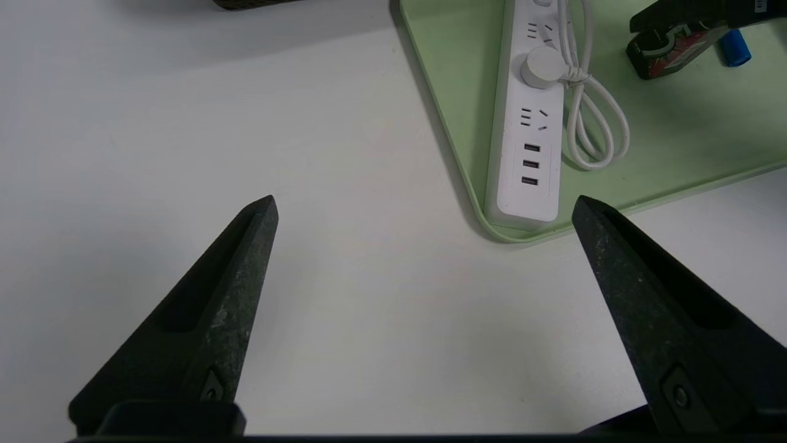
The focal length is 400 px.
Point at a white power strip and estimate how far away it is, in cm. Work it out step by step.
Position in the image: (523, 182)
Opposite edges: (495, 112), (562, 116)
Span in pixels = sqrt((562 - 495)^2 + (116 - 112)^2) = 67 px
Real span ≈ 5.3 cm
Distance = focal length * real span / span in pixels = 400 * 5.3 / 67 = 31.6 cm
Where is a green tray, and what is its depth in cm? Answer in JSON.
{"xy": [706, 114], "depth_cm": 36.8}
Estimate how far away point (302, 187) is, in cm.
32.0
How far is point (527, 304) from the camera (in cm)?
31.1
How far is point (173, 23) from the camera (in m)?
0.347
